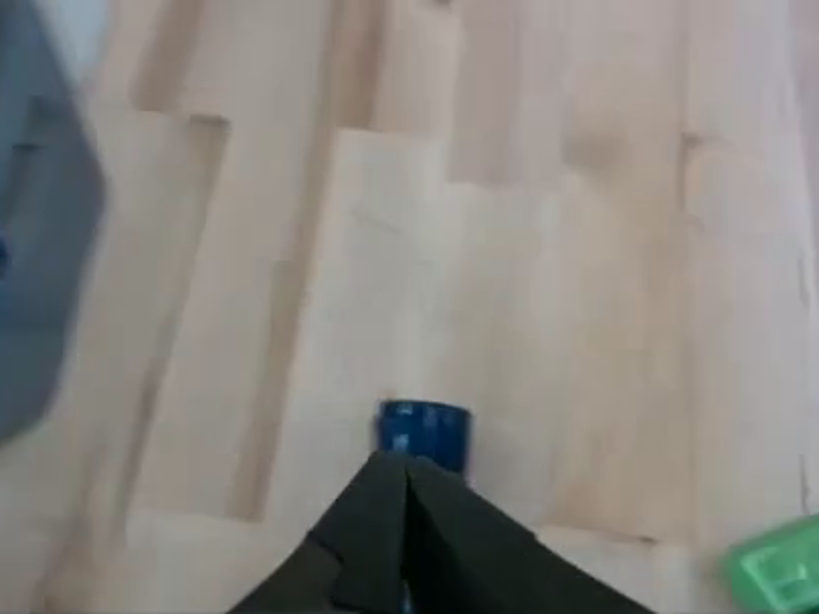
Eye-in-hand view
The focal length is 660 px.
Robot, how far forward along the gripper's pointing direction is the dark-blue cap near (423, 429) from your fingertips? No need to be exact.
8 centimeters
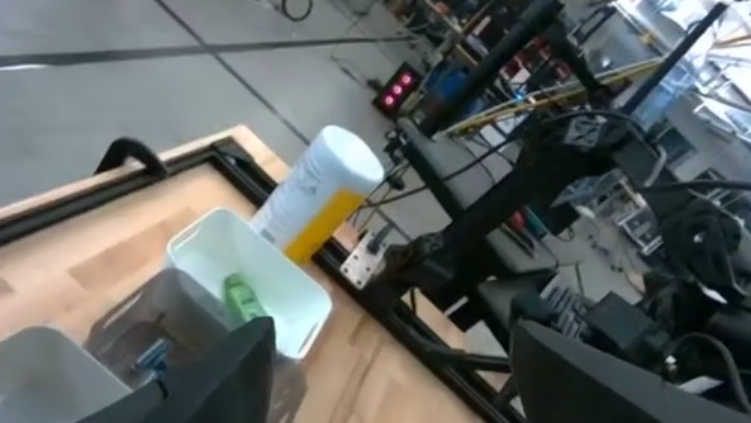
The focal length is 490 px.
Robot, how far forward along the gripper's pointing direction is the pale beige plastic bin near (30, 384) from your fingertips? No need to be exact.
26 centimeters
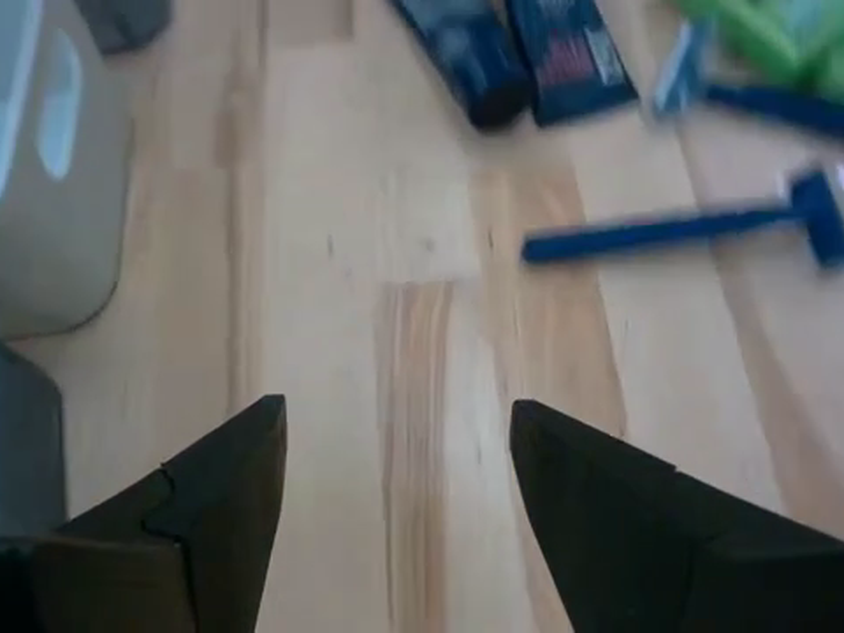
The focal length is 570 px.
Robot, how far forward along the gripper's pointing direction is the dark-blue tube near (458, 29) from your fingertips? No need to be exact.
17 centimeters
